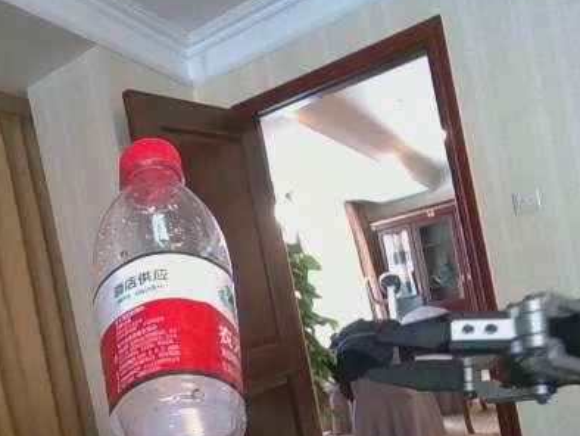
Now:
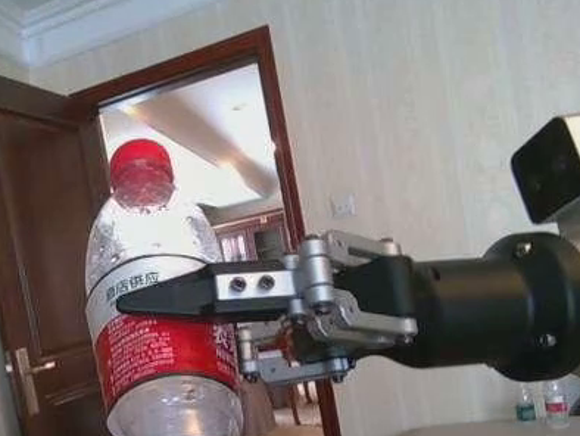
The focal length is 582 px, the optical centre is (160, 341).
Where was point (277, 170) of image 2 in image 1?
[448, 161]
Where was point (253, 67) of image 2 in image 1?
[423, 59]
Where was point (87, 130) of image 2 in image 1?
[249, 139]
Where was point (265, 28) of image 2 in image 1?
[437, 18]
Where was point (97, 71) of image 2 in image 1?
[259, 81]
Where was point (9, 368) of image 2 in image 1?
hidden
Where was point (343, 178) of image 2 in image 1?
[527, 170]
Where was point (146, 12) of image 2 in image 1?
[308, 18]
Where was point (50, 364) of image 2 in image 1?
hidden
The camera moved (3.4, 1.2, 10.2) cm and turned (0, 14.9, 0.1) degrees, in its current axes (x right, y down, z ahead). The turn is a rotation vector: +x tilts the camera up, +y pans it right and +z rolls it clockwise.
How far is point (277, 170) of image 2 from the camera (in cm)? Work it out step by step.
Match in image 1: (448, 161)
Lens distortion: small
Corrected for the turn = (448, 161) rotated by (0, -14.9, -0.1) degrees = (277, 176)
Parallax in y = 176 − 170 = 6 px, too small to triangulate
Depth ≈ 240.6 cm
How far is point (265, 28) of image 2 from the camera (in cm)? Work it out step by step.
Match in image 1: (437, 18)
Lens distortion: small
Corrected for the turn = (437, 18) rotated by (0, -14.9, -0.1) degrees = (268, 44)
Parallax in y = 44 − 28 = 16 px
Pixels from centre = 44 − 341 = -297 px
Depth = (focal length × move down − pixels from centre × move ahead) / parallax = (582 × 1.2 − (-297) × 10.2) / 16 = (698.4 − (-3029.4)) / 16 = 3727.8 / 16 = 233.0 cm
